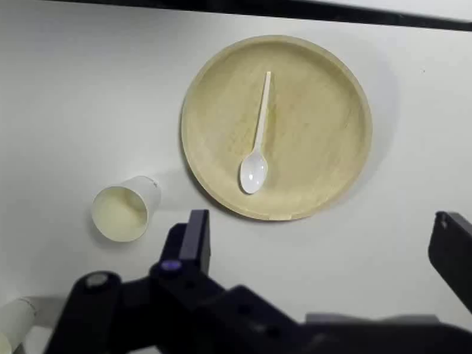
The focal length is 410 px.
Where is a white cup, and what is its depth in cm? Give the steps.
Pixel: (126, 203)
Endpoints: (108, 238), (139, 176)
Apparent size = sqrt((139 - 108)**2 + (238 - 176)**2) = 69 px
Real size ~ 9.8 cm
Distance from the camera = focal length * real size / apparent size = 410 * 9.8 / 69 = 58.2 cm
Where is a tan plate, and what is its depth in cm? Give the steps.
Pixel: (317, 137)
Endpoints: (197, 179), (352, 75)
Apparent size = sqrt((352 - 197)**2 + (179 - 75)**2) = 187 px
Real size ~ 24.4 cm
Distance from the camera = focal length * real size / apparent size = 410 * 24.4 / 187 = 53.5 cm
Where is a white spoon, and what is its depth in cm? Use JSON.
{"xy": [253, 168], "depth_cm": 56.1}
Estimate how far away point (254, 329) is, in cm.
8.4
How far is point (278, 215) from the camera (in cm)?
56.6
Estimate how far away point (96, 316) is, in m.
0.094
